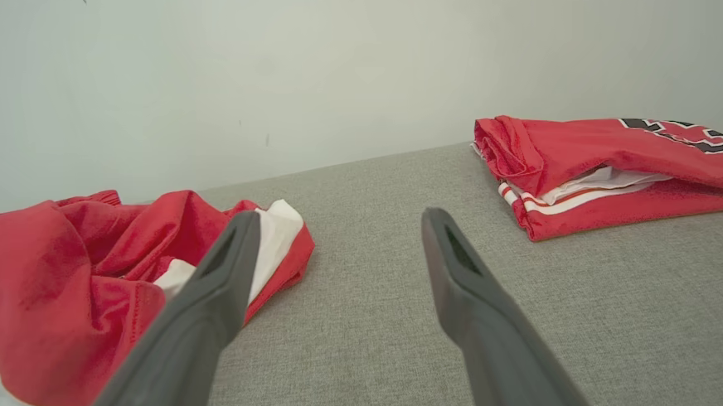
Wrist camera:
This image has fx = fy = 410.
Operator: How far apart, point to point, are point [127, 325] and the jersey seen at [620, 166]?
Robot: I get 33.2 centimetres.
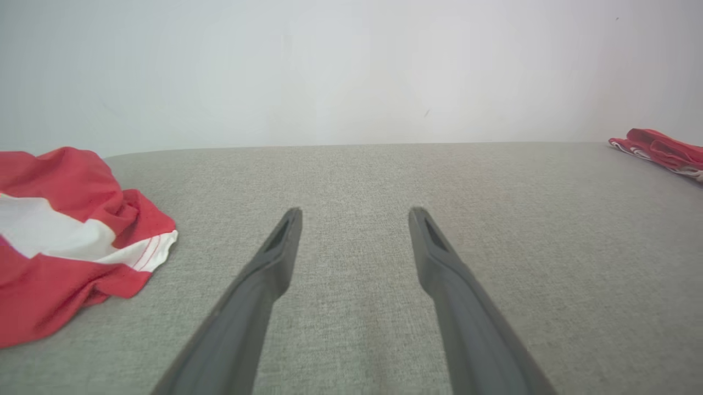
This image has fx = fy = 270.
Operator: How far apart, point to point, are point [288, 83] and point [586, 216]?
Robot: I get 47.5 centimetres.
